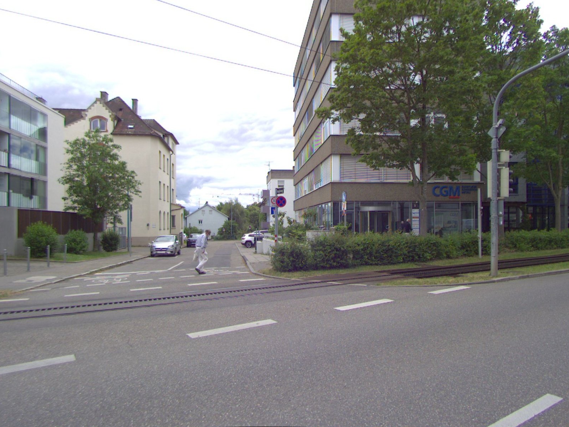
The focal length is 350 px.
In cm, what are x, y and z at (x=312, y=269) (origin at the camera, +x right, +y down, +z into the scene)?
(91, 179, 1165)

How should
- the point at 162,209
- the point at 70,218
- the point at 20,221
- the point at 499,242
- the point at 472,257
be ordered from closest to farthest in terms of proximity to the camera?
1. the point at 472,257
2. the point at 20,221
3. the point at 499,242
4. the point at 70,218
5. the point at 162,209

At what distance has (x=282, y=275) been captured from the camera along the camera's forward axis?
10.6 meters

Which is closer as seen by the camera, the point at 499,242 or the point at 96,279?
the point at 96,279

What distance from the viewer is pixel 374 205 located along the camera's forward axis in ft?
81.6

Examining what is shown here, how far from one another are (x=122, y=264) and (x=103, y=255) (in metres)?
4.55

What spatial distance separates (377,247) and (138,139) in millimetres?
33287

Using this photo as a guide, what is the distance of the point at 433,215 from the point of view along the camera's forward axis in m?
27.0

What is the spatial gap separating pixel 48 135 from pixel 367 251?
2920cm

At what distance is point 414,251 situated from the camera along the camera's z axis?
1513 centimetres

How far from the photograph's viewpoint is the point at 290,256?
11869 mm

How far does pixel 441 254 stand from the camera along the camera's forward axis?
1616cm

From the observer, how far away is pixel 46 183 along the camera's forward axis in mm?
28789

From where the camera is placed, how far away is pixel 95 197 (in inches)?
896

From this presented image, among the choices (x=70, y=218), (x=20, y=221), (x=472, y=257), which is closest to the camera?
(x=472, y=257)

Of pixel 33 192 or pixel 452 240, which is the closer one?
pixel 452 240

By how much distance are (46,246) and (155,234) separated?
81.5 ft

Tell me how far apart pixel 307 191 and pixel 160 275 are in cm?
2560

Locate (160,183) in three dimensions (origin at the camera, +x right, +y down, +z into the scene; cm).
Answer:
(-1497, -350, 4164)

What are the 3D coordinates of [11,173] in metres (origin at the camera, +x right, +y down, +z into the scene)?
(-21.11, -3.00, 26.11)

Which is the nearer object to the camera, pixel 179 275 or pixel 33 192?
pixel 179 275

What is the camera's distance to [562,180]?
2800 centimetres

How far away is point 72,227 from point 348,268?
729 inches
